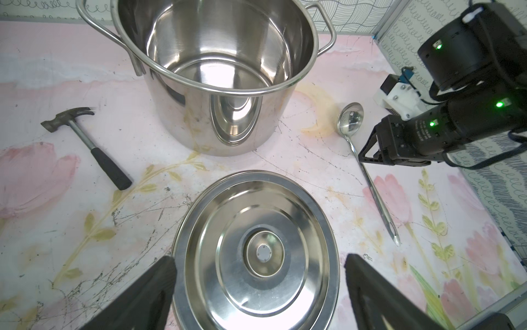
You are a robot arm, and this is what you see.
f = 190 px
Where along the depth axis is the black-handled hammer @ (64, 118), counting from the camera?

30.2 centimeters.

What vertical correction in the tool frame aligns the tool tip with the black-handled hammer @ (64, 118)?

Up 0.9 centimeters.

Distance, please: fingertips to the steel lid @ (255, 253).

19.8 centimeters.

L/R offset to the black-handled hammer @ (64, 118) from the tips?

Left 31.9 centimeters.

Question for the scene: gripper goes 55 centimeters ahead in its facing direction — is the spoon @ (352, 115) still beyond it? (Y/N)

N.

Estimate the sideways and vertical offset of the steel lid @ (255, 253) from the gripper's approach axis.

Left 0.7 centimeters / down 15.2 centimeters.

